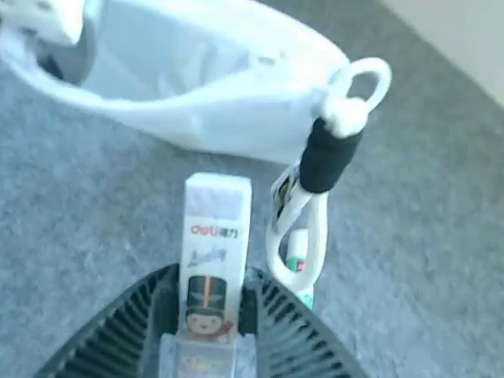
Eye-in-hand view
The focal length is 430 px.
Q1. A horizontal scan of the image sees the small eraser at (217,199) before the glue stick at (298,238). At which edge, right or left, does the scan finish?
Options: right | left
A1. right

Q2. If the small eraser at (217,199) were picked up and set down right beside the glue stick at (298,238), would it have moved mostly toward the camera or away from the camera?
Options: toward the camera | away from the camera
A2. away from the camera

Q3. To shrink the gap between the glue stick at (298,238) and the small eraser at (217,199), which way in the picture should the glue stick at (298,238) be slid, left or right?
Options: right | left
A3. left

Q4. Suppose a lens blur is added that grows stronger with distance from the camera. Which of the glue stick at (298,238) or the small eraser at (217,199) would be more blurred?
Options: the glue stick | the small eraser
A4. the glue stick

